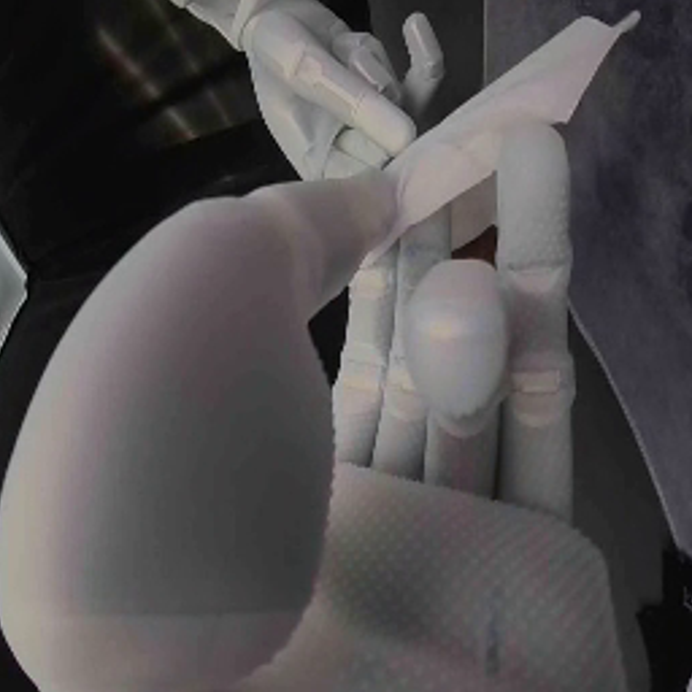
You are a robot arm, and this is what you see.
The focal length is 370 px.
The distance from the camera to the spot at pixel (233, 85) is 941 mm.
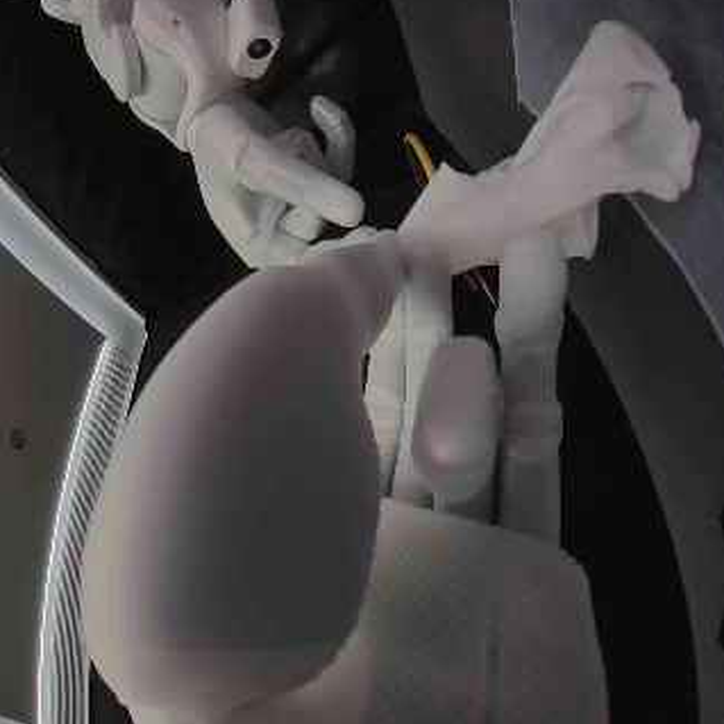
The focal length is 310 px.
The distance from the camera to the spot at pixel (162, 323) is 1325 mm.
